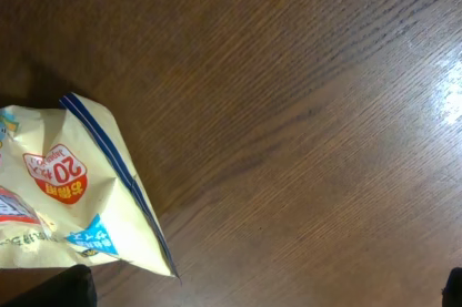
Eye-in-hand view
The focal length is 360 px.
- the yellow snack bag at (32, 201) horizontal side vs hand: Left
- fingertip plane to the yellow snack bag at (32, 201): 9.0cm
